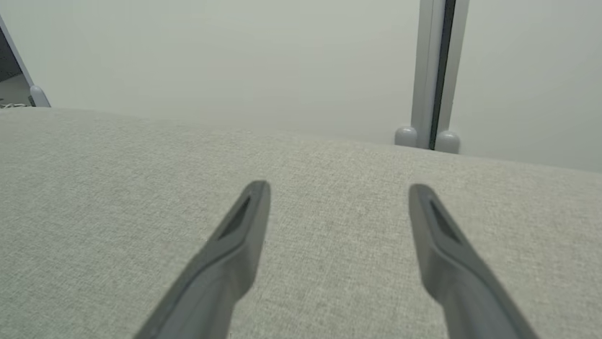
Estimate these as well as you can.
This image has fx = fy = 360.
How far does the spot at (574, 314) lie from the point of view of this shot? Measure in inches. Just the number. 6.1
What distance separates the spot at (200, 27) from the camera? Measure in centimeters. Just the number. 66.8
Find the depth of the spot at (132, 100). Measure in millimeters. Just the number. 857
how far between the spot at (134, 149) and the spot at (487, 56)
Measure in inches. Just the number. 18.4
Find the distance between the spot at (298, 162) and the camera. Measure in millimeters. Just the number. 307
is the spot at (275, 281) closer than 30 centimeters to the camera Yes
